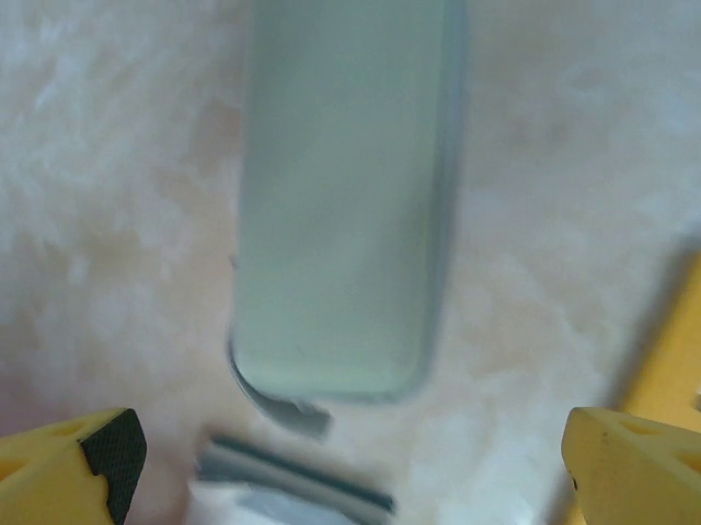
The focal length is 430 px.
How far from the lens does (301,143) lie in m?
0.147

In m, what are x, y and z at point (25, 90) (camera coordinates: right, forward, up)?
(-0.175, 0.230, 0.096)

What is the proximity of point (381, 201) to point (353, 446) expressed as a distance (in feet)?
0.375

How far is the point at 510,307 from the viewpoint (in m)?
0.173

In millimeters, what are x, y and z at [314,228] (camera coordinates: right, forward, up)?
(-12, 145, 13)

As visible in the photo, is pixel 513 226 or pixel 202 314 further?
pixel 202 314

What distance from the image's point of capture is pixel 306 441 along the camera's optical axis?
197 millimetres

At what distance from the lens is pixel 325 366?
0.482 ft

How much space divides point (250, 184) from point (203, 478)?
14.1cm

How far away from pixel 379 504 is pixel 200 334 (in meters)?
0.114

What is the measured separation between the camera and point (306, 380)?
15.0cm

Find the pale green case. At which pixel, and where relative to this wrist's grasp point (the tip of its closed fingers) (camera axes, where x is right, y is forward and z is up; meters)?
[340,220], offset (-0.004, 0.050, 0.051)

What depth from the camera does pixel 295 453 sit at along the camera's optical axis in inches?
7.83

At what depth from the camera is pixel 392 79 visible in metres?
0.141

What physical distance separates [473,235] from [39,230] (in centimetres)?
22.6

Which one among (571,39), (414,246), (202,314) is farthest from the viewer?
(202,314)

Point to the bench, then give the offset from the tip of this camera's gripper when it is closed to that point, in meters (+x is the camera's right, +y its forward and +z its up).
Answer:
[100, 164], offset (-0.130, 0.126, 0.088)

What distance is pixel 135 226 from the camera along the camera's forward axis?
21.6cm

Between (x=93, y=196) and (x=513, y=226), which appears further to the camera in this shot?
(x=93, y=196)
